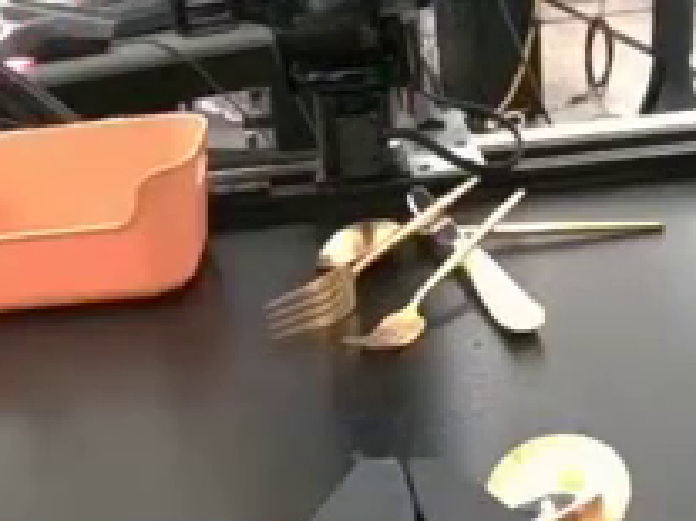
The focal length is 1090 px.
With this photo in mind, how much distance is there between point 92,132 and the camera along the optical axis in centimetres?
71.5

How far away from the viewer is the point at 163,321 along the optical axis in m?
0.576

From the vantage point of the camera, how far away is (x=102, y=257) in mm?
613

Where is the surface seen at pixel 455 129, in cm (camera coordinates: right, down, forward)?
(7.4, -9.0, 77.1)

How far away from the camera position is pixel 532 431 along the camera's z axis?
0.435 metres

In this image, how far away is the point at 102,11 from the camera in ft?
3.553

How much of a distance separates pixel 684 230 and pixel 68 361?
34.6 cm

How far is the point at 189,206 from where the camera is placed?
0.625 m

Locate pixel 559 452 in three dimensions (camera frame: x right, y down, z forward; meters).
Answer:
(0.075, 0.069, 0.389)

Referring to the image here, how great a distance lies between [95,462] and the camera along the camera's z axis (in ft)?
1.458

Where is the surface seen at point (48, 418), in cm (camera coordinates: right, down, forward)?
(-13.5, 7.2, 48.4)

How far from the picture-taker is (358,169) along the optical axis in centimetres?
73.8

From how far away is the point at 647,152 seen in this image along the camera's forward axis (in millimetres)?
726
